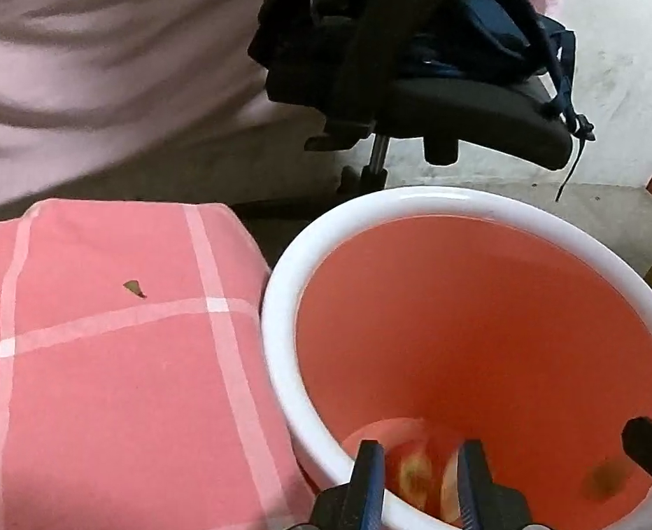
<question>Check the photo: how much farther is point x=173, y=19 than point x=330, y=276?
[A] 28 cm [B] 67 cm [C] 43 cm</question>
<answer>[C]</answer>
<question>Which of point x=362, y=302 and point x=304, y=206 is at the front, depth-wise?
[A] point x=362, y=302 [B] point x=304, y=206</question>
<answer>[A]</answer>
<question>Is point x=399, y=225 more than 10 cm from where the picture was taken?
[A] No [B] Yes</question>
<answer>[B]</answer>
<question>How far back from the lens is point x=594, y=300?
[A] 42 cm [B] 28 cm</question>
<answer>[B]</answer>
<question>If I'm looking through this camera, how far away is point x=494, y=260?
[A] 15 cm [B] 32 cm</question>
<answer>[B]</answer>
<question>Find the real distance, not the image one, between point x=362, y=302 and point x=399, y=225.
[A] 6 cm [B] 3 cm</question>
<answer>[A]</answer>
